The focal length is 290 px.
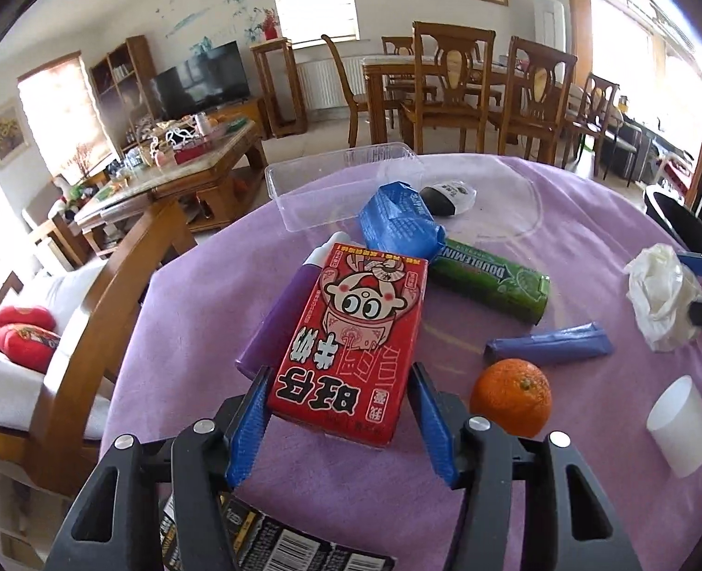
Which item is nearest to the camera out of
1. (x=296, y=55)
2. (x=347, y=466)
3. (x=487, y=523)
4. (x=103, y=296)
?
(x=487, y=523)

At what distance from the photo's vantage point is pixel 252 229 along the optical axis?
23.0 centimetres

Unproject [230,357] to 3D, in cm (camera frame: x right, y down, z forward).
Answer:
(-6.9, 4.1, 15.2)

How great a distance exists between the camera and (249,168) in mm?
1987

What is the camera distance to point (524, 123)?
1392 millimetres

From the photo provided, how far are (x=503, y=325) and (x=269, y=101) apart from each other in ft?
10.89

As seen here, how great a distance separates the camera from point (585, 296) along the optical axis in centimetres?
15.3

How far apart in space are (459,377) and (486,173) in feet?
0.72

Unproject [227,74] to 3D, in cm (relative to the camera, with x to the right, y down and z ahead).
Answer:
(-136.7, -241.8, 238.8)

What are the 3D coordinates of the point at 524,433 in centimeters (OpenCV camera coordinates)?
(7.1, 5.8, 8.9)

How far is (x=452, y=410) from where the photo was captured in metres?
0.08

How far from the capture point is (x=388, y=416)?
0.09m

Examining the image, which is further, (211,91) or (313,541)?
(211,91)

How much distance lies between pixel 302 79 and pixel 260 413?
140.54 inches

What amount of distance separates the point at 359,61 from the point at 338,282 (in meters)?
3.47

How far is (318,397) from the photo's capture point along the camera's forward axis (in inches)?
3.84

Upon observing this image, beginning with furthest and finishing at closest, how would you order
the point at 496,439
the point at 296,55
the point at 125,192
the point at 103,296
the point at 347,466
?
the point at 296,55 > the point at 125,192 > the point at 103,296 > the point at 347,466 > the point at 496,439

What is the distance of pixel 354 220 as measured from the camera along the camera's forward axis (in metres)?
0.22

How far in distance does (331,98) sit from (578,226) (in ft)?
11.23

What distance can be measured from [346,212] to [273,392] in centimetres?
15.3

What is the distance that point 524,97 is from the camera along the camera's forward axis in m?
1.29

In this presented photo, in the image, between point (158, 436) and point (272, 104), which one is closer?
point (158, 436)

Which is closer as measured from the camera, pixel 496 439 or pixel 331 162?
pixel 496 439
